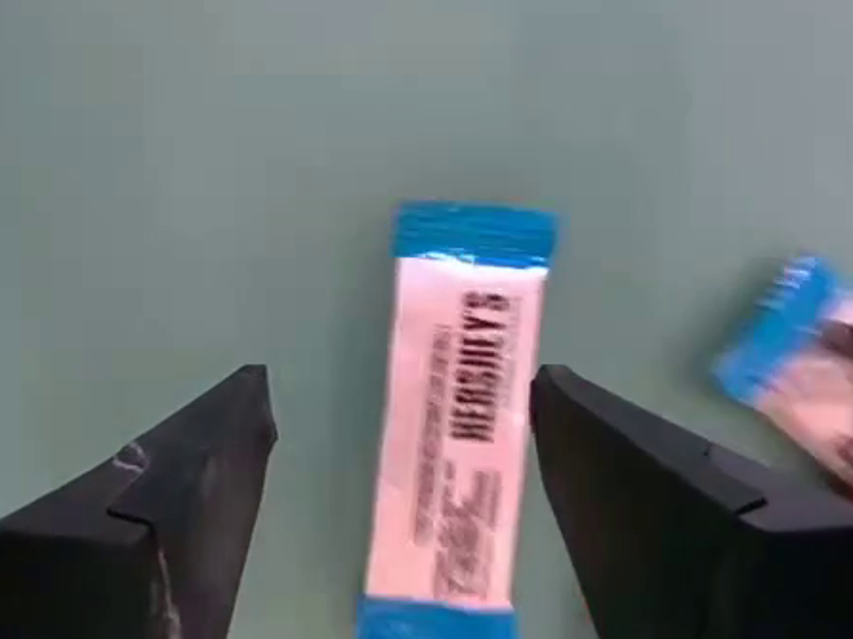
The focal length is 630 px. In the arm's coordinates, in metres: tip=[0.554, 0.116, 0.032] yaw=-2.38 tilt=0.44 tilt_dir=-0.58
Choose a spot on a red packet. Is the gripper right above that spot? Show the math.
Red packet: pixel (842, 391)
Spot straight below the gripper: (415, 391)
Gap right in the picture ~ 0.089 m
Gap up in the picture ~ -0.001 m
Picture right, in the arm's axes = (cos(yaw), sin(yaw)) = (cos(-2.38), sin(-2.38)) = (-0.724, -0.690)
Picture up, in the arm's axes = (-sin(yaw), cos(yaw)) = (0.690, -0.724)
Move = gap right * picture right + gap up * picture up = 0.089 * (-0.724, -0.690) + (-0.001) * (0.690, -0.724) = (-0.065, -0.061) m
Goal = tip + move = (0.554, 0.116) + (-0.065, -0.061) = (0.489, 0.055) m
Distance to move = sqrt((-0.065)**2 + (-0.061)**2) = 0.089 m
Lined up (within 0.02 m)? 0.089 >= 0.02, so no
